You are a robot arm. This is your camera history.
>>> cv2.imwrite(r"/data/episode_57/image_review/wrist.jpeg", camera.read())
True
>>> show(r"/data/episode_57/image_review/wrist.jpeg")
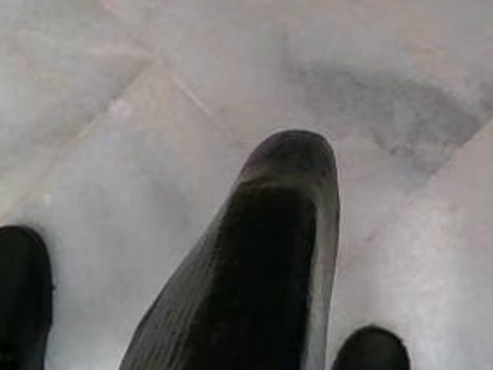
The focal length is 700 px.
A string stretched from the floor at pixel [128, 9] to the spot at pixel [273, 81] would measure 17.0cm.
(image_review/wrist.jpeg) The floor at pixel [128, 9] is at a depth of 72.4cm.
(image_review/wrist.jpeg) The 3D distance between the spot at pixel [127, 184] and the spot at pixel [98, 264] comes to 8.0cm.
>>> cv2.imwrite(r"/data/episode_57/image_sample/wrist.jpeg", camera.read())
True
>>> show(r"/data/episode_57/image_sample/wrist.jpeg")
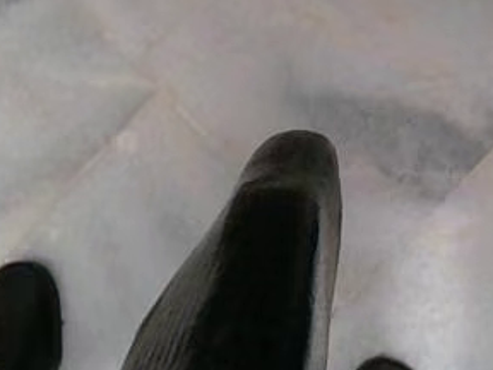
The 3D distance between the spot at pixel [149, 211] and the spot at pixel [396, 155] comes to 24.8cm.
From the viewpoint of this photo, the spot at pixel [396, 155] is 67.3cm away.
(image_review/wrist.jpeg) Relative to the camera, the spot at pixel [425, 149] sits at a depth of 66.6cm.
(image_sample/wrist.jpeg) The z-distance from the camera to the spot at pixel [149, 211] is 70.1cm.
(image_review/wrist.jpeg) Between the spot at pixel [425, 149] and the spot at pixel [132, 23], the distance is 32.6cm.
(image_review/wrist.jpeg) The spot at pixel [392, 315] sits 65.3cm from the camera.
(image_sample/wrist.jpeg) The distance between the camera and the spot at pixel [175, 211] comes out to 69.7cm.
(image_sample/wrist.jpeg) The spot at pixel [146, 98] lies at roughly 71.6cm from the camera.
